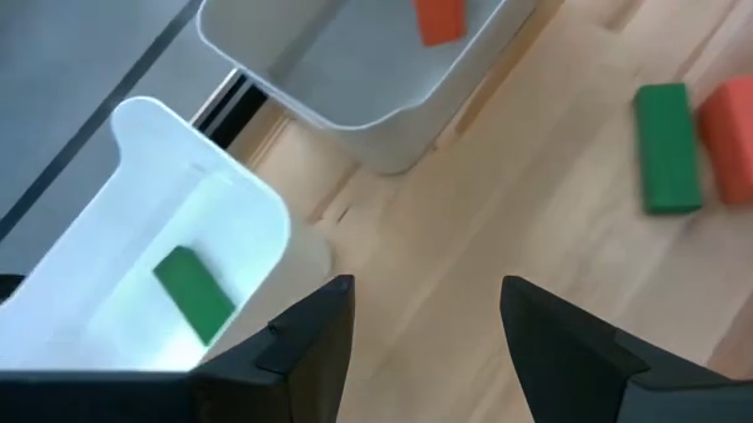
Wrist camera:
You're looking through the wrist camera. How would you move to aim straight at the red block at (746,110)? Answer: 165mm right and 42mm up in the tool frame.
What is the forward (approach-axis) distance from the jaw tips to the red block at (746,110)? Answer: Estimated 112mm.
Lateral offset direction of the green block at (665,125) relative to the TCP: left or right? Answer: Right for the green block at (665,125).
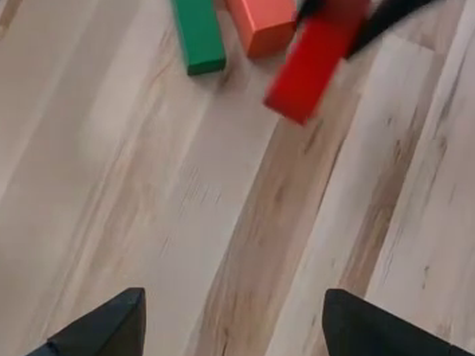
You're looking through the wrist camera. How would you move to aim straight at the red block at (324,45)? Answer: 44mm right and 69mm up in the tool frame.
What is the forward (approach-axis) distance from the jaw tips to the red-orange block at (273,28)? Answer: Estimated 178mm.
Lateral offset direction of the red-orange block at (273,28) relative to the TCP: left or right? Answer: Right for the red-orange block at (273,28).
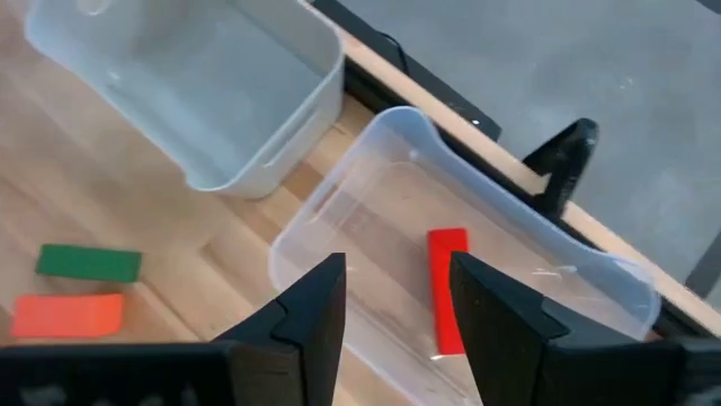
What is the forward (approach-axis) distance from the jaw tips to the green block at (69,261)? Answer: Estimated 157mm.
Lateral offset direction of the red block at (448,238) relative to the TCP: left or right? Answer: Right for the red block at (448,238).
